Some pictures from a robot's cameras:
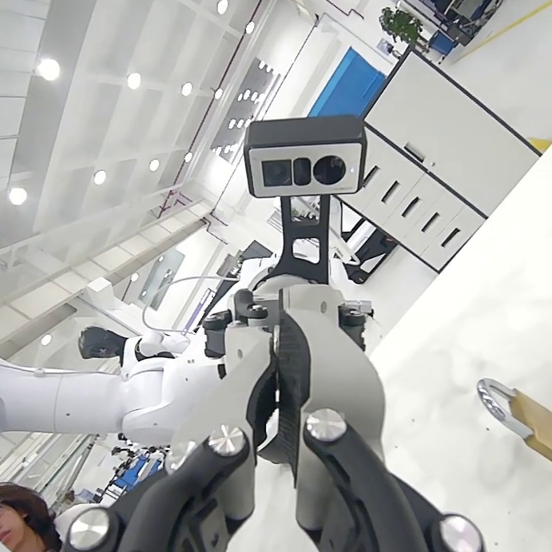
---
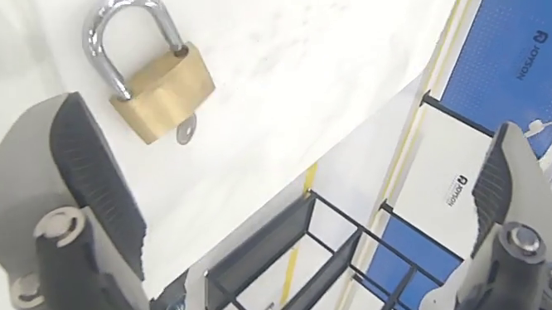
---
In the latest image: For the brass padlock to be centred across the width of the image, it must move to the right.
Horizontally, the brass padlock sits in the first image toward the right.
